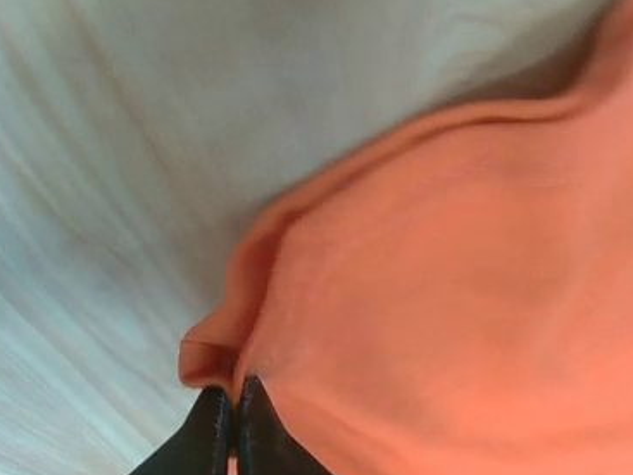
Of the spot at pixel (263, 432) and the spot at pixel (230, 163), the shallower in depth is the spot at pixel (263, 432).
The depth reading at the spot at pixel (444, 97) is 14 centimeters.
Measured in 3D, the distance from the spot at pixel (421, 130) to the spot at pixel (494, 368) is 9 centimeters.
